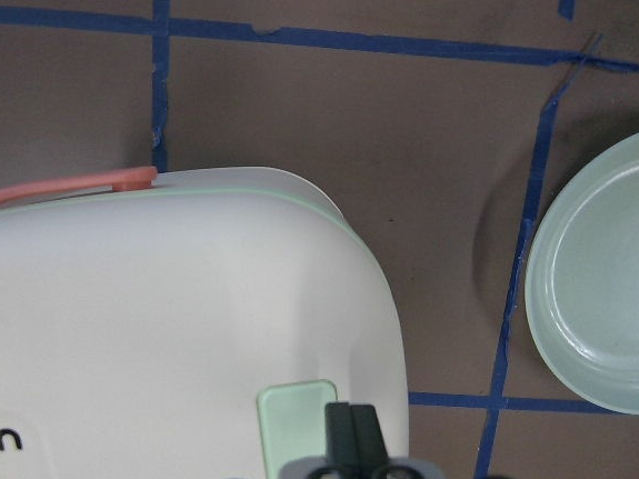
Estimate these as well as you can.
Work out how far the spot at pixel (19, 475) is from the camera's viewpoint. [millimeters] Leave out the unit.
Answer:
165
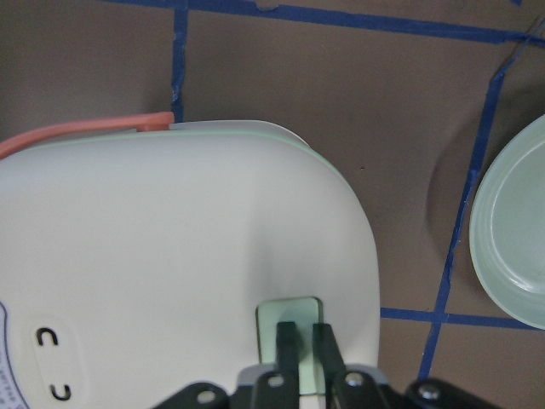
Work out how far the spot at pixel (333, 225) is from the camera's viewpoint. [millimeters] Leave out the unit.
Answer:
149
